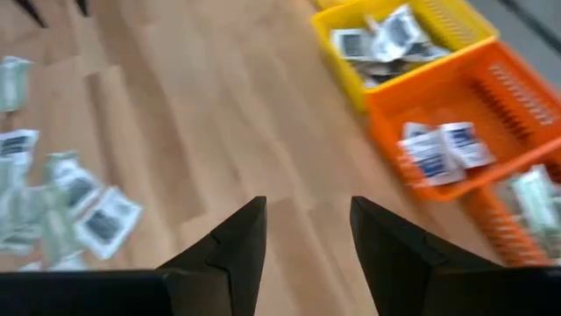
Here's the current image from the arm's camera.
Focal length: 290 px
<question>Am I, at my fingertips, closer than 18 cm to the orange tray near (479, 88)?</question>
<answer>no</answer>
